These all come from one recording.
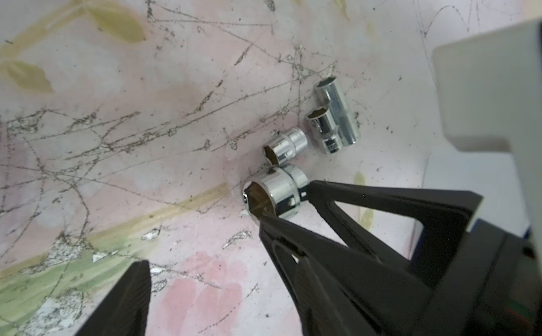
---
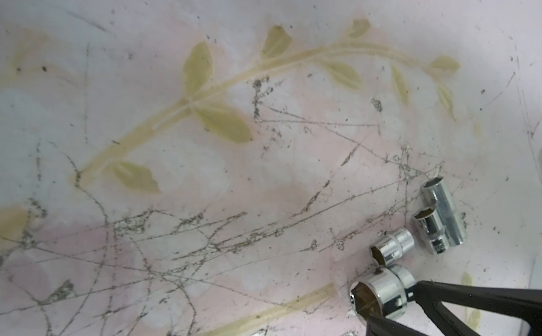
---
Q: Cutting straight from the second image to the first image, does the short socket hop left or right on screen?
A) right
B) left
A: B
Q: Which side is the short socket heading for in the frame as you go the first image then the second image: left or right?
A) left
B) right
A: B
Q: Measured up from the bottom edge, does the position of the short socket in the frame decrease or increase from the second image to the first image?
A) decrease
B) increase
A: B
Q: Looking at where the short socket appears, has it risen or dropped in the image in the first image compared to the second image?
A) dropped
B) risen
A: B
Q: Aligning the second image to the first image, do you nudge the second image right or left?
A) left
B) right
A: A
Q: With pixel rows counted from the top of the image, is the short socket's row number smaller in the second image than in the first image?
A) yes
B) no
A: B
